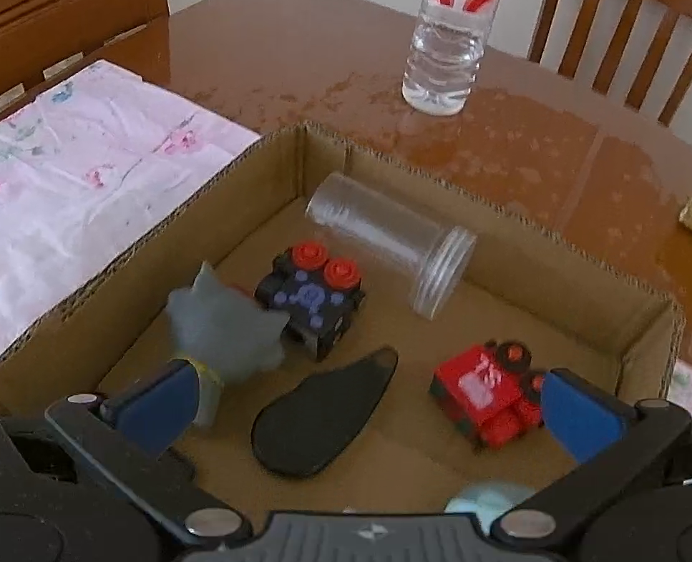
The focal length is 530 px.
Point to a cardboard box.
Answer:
[119, 270]

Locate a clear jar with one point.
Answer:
(391, 249)

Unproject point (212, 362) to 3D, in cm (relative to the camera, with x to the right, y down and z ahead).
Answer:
(-5.9, 3.6, 22.8)

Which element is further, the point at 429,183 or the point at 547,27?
the point at 547,27

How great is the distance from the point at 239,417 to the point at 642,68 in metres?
1.066

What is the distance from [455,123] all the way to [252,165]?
0.725 feet

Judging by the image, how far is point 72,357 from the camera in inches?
9.01

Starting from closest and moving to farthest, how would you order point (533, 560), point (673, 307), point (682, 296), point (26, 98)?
point (533, 560) < point (673, 307) < point (682, 296) < point (26, 98)

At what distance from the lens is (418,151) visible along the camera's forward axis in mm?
410

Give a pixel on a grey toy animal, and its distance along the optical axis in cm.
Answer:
(219, 327), 23.3 cm

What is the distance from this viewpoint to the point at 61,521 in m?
0.053

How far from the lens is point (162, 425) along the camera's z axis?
0.363 ft

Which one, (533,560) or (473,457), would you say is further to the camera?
(473,457)

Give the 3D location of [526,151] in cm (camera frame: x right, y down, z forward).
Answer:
(15.3, -10.9, 42.5)

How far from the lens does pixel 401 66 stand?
0.490 meters

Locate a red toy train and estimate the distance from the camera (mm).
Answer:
(487, 395), 239 mm

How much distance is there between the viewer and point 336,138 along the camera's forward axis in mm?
302

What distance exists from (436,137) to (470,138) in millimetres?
30

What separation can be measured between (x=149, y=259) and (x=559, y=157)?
342mm

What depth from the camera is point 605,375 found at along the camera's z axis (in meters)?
0.285

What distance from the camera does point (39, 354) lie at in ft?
0.680
